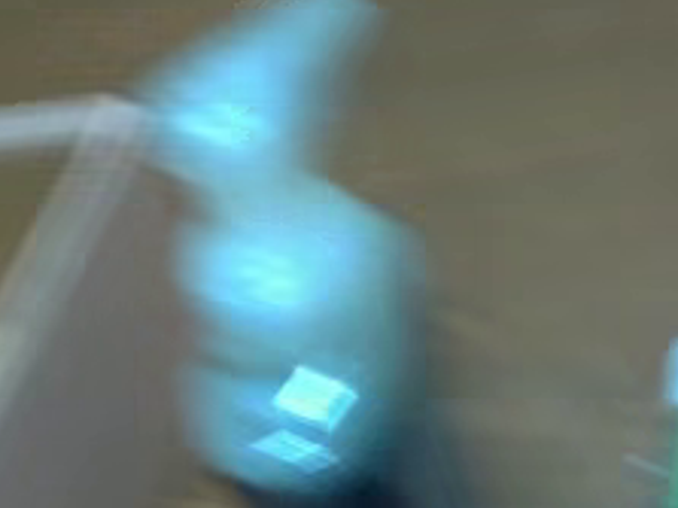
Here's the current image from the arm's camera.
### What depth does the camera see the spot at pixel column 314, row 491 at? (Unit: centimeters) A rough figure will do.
21

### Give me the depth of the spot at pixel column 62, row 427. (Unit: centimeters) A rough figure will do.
27

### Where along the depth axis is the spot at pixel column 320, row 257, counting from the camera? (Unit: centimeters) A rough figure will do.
20

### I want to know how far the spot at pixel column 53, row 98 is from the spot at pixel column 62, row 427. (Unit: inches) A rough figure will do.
13

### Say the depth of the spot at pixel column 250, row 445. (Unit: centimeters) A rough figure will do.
21

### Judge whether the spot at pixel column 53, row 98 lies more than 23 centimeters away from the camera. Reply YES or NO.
YES

